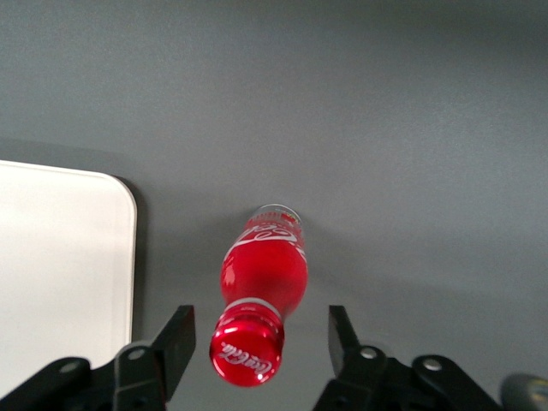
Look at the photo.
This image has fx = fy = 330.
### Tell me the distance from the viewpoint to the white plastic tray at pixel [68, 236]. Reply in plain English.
The white plastic tray at pixel [68, 236] sits about 29.9 cm away.

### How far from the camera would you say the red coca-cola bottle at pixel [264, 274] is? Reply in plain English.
I'd estimate 16.9 cm.

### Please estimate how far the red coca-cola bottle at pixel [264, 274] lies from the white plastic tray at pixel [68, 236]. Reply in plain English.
~22.6 cm

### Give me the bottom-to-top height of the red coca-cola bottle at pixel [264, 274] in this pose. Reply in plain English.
I'd say 17.6 cm.

